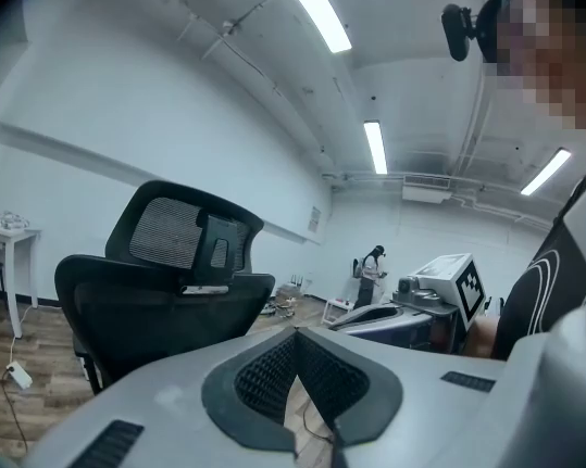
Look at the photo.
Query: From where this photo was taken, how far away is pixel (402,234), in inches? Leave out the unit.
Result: 124.2
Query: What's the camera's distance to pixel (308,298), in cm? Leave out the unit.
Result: 376.6
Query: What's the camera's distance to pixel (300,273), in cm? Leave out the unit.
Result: 361.0
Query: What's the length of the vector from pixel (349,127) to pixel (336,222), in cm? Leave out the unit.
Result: 222.8
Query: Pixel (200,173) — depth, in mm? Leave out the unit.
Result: 1640
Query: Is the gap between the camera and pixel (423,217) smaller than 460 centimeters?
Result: Yes.
